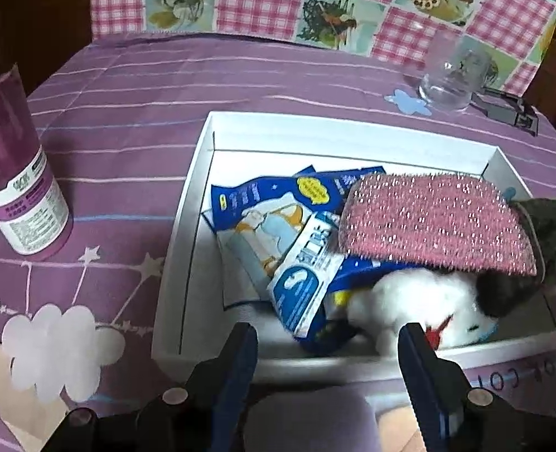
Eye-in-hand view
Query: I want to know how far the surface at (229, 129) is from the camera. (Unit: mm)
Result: roughly 271 millimeters
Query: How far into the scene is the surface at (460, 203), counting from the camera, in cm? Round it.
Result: roughly 17 centimeters
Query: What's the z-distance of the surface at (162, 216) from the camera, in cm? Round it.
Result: roughly 24 centimeters
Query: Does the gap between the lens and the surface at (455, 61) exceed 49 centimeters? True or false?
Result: false
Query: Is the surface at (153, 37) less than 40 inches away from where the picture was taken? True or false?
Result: true
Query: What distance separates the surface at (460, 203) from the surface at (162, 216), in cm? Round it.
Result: roughly 20 centimeters
